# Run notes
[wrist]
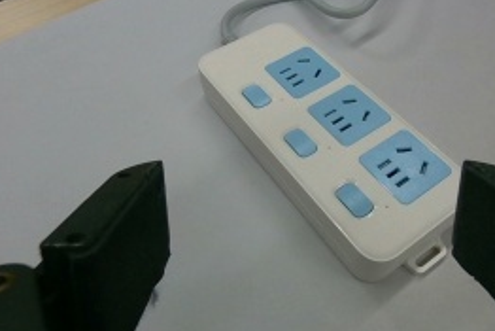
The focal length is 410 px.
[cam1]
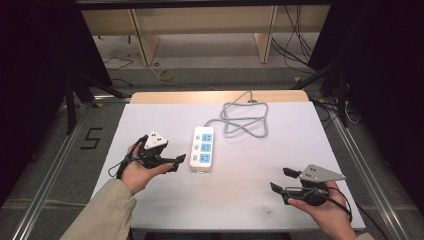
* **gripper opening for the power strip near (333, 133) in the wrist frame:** 7.2 cm.
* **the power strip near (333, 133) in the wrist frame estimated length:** 17.4 cm.
